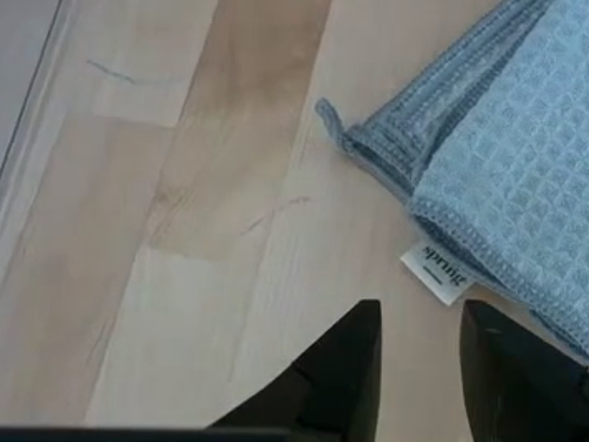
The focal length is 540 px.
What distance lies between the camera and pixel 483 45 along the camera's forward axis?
20.0cm

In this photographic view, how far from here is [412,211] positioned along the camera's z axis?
0.521 feet

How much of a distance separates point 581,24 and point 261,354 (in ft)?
0.525

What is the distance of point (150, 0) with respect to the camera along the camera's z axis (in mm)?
236

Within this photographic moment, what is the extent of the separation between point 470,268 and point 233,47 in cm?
13.0

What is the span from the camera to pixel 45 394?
20.2cm

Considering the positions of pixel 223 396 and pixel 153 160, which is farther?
pixel 153 160

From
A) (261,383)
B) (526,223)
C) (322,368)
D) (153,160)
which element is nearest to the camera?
(322,368)

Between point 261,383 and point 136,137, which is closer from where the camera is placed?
point 261,383

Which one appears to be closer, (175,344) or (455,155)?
(455,155)

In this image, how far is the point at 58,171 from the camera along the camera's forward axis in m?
0.223

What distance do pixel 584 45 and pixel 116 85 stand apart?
0.584 ft

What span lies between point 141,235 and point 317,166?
0.070 metres

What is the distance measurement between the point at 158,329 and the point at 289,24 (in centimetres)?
12.9

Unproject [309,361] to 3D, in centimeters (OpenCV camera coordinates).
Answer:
(0.2, 2.0, 7.6)

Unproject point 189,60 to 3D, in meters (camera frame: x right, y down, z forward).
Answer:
(-0.041, -0.064, 0.225)

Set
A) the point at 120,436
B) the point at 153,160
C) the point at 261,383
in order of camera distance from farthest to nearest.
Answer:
1. the point at 153,160
2. the point at 261,383
3. the point at 120,436

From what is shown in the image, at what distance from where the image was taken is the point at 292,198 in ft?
0.665

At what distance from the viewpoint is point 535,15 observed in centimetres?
19.9

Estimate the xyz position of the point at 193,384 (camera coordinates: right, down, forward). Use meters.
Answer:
(-0.035, 0.057, 0.193)

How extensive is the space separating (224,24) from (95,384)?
14.7cm

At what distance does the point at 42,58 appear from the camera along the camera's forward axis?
0.778 feet

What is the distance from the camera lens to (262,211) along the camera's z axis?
0.204m
